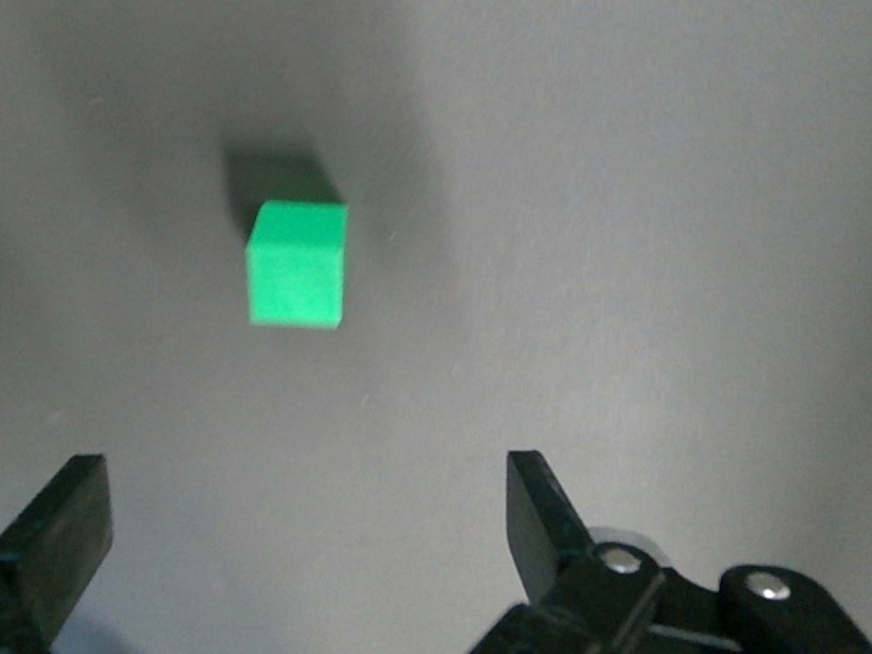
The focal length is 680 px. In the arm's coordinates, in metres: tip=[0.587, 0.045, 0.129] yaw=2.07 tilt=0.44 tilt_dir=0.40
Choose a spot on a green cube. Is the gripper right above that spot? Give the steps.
Green cube: pixel (299, 241)
Spot straight below the gripper: (335, 272)
Error right in the image ≈ -0.014 m
Error up in the image ≈ 0.010 m
Image right, in the arm's axes = (cos(yaw), sin(yaw)) = (cos(2.07), sin(2.07)) = (-0.479, 0.878)
Image up, in the arm's axes = (-sin(yaw), cos(yaw)) = (-0.878, -0.479)
Move = error right · image right + error up · image up = -0.014 · (-0.479, 0.878) + 0.010 · (-0.878, -0.479) = (-0.002, -0.017) m
Target = tip + move = (0.587, 0.045) + (-0.002, -0.017) = (0.585, 0.028) m
Distance to move = √((-0.002)² + (-0.017)²) = 0.017 m
Lined up (within 0.02 m)? 0.017 < 0.02, so yes
